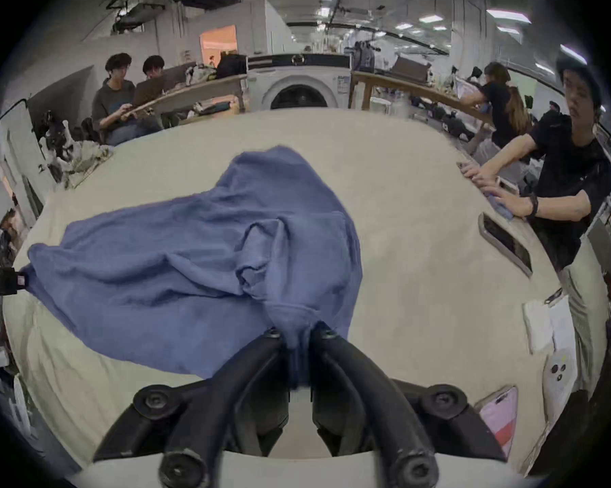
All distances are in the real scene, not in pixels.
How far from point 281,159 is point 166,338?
0.804 ft

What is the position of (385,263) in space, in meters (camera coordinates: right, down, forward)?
(0.089, 0.022, 0.205)

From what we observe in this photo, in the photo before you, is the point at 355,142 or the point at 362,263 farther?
the point at 355,142

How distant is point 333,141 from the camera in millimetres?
414

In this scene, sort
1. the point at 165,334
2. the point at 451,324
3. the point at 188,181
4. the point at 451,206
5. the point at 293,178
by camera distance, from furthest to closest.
1. the point at 188,181
2. the point at 451,206
3. the point at 293,178
4. the point at 451,324
5. the point at 165,334

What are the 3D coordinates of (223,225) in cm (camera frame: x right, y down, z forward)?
(-9.3, -2.1, 20.6)

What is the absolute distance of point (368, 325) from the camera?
16.3cm

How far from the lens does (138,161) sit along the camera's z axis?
42.6cm

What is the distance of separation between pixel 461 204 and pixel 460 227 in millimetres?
74

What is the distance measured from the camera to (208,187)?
0.294m

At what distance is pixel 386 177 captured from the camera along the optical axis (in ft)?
1.035

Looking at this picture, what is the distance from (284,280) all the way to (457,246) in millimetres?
244

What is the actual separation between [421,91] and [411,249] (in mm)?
1171

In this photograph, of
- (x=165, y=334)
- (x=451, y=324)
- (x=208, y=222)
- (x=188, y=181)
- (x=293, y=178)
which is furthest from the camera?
(x=188, y=181)

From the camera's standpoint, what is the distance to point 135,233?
0.206m

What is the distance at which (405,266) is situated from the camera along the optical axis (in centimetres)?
20.2

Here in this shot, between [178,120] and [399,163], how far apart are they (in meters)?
1.953

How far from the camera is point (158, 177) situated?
0.336 metres

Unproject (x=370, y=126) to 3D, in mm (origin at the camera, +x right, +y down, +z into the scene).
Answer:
(210, -372, 523)

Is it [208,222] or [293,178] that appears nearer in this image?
[208,222]

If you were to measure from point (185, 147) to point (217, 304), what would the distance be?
20.11 inches

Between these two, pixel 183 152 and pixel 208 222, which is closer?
pixel 208 222

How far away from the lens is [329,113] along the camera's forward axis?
625 millimetres
